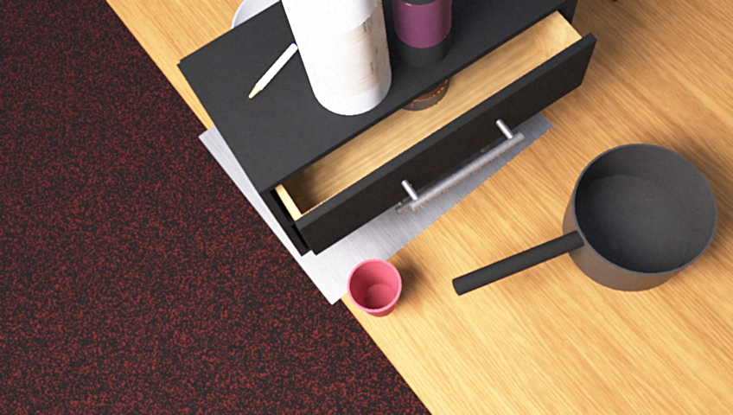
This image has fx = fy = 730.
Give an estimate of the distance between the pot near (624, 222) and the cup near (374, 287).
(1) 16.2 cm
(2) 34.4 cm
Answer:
2
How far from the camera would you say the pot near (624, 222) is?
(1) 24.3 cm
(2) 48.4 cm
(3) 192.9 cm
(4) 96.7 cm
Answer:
4
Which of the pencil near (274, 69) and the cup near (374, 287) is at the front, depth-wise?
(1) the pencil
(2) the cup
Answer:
1
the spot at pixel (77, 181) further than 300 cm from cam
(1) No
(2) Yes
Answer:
1
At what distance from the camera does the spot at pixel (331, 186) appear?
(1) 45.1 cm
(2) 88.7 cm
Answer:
2
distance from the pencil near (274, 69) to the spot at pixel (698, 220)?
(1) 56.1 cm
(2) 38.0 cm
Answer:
1
